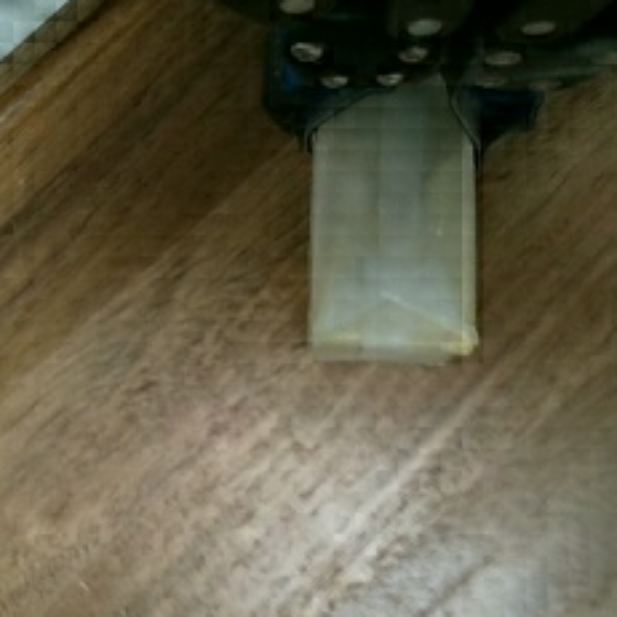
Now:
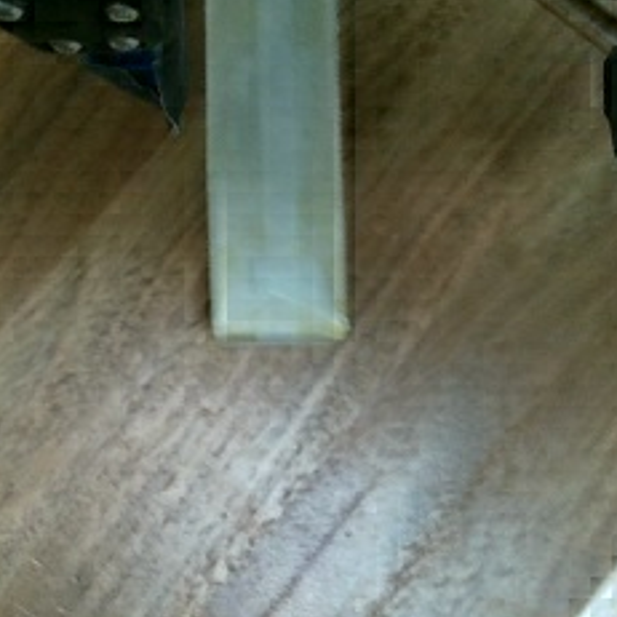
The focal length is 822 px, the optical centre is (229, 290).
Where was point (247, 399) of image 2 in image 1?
[348, 438]
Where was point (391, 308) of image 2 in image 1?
[534, 356]
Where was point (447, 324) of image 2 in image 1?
[601, 384]
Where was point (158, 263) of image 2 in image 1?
[268, 272]
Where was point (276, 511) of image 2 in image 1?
[366, 574]
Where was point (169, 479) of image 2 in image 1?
[246, 516]
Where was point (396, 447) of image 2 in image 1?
[522, 521]
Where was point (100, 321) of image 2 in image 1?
[193, 328]
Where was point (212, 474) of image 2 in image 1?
[296, 518]
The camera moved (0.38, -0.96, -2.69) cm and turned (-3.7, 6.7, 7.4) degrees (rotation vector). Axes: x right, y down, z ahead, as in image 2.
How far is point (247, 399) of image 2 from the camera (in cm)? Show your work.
In image 1: (348, 438)
Lens distortion: small
With the camera's turn undone = (348, 438) rotated by (3.7, -6.7, -7.4) degrees = (265, 372)
Parallax in y = 372 − 399 = -27 px
Pixels from centre = 372 − 290 = 82 px
Depth = (focal length × move down − pixels from centre × move ahead) / parallax = (822 × (-0.96) − 82 × (-2.69)) / (-27) = (-789.12 − (-220.58)) / (-27) = -568.54 / (-27) = 21.1 cm
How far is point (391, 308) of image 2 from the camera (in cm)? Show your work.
In image 1: (534, 356)
Lens distortion: small
With the camera's turn undone = (534, 356) rotated by (3.7, -6.7, -7.4) degrees = (431, 269)
Parallax in x = 431 − 391 = 40 px
Pixels from centre = 431 − 229 = 202 px
Depth = (focal length × move right − pixels from centre × move ahead) / parallax = (822 × 0.38 − 202 × (-2.69)) / 40 = (312.36 − (-543.38)) / 40 = 855.74 / 40 = 21.4 cm
